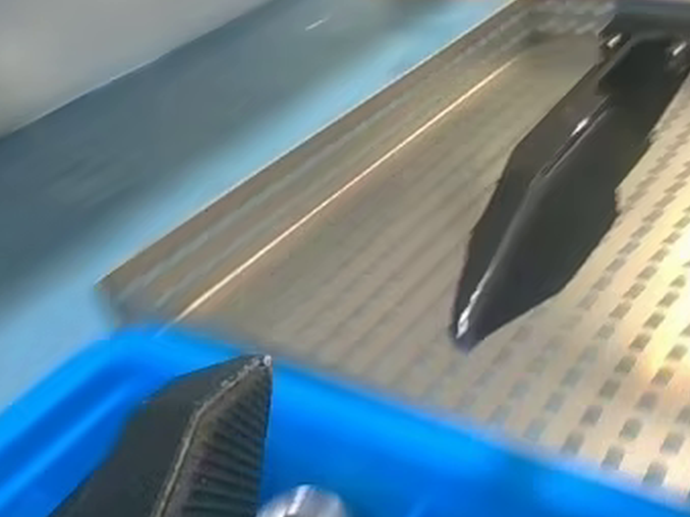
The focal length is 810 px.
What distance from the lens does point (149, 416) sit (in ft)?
0.27

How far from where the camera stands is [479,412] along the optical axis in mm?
295

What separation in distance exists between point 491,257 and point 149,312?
0.27m

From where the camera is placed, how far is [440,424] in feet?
0.68

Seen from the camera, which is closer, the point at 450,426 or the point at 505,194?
the point at 505,194

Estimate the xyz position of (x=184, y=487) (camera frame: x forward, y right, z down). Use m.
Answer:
(0.071, -0.014, 0.020)

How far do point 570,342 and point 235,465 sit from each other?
247mm

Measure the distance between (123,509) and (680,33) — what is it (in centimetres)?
14.0

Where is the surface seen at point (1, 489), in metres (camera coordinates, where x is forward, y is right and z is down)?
(0.231, -0.098, 0.066)

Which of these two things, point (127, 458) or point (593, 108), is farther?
point (593, 108)

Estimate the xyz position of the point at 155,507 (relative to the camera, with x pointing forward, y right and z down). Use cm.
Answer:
(6.8, -1.6, 2.1)

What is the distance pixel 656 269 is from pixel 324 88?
32.4cm

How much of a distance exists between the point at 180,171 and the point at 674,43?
40.8cm

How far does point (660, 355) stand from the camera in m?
0.30

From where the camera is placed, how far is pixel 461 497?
7.62 inches

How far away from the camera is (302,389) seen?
229 millimetres

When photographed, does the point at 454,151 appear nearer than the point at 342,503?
No

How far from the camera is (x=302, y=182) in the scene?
43.4 centimetres

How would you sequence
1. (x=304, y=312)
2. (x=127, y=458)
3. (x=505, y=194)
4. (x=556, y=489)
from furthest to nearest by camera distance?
1. (x=304, y=312)
2. (x=556, y=489)
3. (x=505, y=194)
4. (x=127, y=458)

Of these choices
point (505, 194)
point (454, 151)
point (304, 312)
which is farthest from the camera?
point (454, 151)

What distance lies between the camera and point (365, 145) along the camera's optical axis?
1.515 feet

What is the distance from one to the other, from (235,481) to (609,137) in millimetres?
105

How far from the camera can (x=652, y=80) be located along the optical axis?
163 mm
